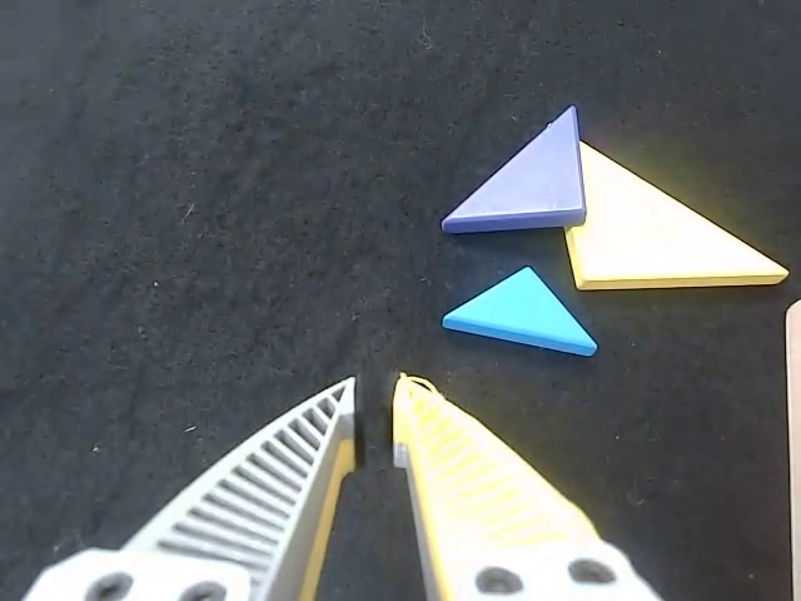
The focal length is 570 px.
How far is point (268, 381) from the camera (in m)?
0.181
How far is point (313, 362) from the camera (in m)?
0.183
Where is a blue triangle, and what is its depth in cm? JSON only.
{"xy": [521, 312], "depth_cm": 18.1}
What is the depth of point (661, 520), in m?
0.162
